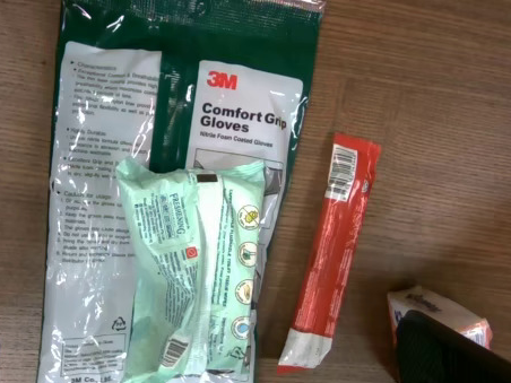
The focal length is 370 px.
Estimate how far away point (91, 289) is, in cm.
19.8
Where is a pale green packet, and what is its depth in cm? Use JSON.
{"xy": [193, 207], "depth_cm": 18.0}
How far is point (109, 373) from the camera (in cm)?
20.6
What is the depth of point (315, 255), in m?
0.221
